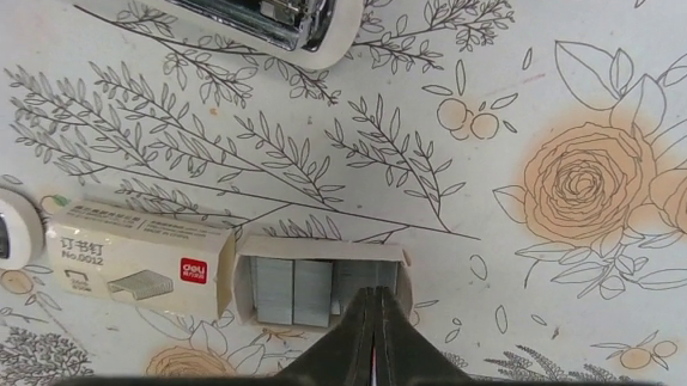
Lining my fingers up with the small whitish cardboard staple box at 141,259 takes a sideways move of 0.074 m left.
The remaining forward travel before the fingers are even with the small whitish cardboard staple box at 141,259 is 0.008 m.
